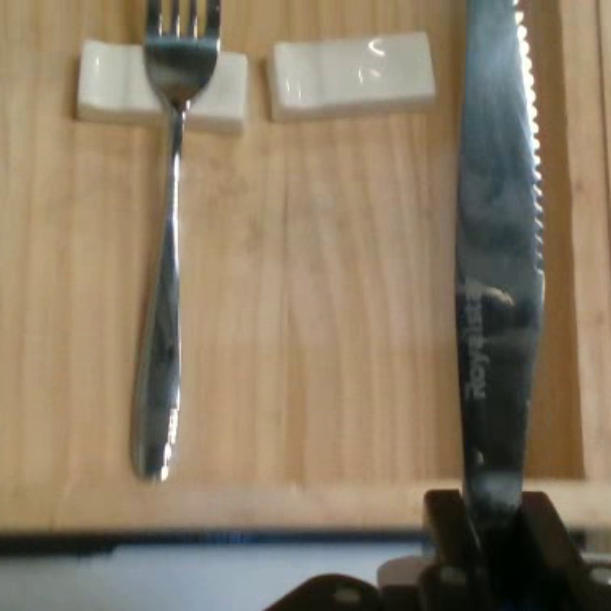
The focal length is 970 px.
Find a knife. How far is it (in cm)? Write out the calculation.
Position in the image: (498, 275)
Edge pixels: (456, 274), (542, 274)
Apparent size = 542 − 456 = 86 px
True size ≈ 1.4 cm
Distance from the camera = focal length × true size / apparent size = 970 × 1.4 / 86 = 15.8 cm
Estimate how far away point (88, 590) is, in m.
0.440
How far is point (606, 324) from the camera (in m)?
0.367
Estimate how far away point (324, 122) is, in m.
0.461
